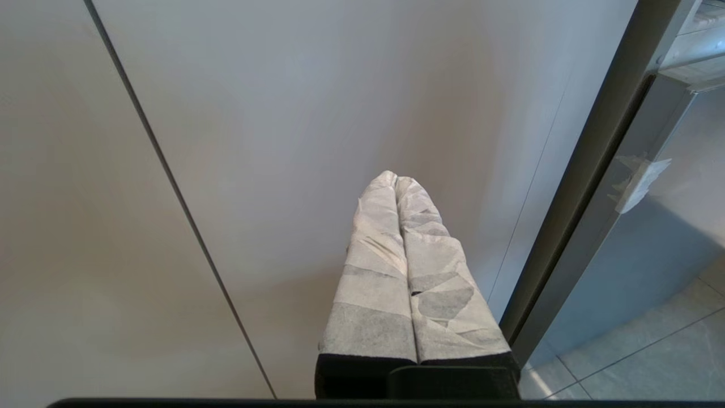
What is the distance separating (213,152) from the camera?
12.45 inches

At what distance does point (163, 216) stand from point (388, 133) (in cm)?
22.6

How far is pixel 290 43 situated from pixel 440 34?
0.137m

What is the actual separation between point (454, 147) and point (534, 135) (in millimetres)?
130

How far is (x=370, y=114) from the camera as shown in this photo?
355mm

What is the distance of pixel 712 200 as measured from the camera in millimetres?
639

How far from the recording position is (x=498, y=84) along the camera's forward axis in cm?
39.8

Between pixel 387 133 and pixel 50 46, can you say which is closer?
pixel 50 46

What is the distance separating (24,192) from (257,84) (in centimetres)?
19.0

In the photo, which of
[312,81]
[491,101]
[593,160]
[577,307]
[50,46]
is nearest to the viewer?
[50,46]

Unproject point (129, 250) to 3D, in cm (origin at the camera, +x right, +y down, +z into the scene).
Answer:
(-21.0, 4.1, 34.5)

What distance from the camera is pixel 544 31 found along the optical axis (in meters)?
0.378

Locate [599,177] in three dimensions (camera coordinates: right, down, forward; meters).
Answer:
(0.375, -0.044, 0.570)

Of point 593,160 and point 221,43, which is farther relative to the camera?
point 593,160

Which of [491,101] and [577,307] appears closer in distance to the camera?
[491,101]

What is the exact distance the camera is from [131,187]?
307mm

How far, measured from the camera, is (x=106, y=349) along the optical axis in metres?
0.414

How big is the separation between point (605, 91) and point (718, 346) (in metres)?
0.928

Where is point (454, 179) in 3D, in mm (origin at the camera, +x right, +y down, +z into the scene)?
(122, -34, 468)

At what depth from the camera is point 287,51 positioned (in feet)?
0.943

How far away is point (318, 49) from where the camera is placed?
29.6cm

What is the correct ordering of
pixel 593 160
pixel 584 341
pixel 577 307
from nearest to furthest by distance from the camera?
1. pixel 593 160
2. pixel 577 307
3. pixel 584 341

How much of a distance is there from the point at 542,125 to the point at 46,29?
491 mm
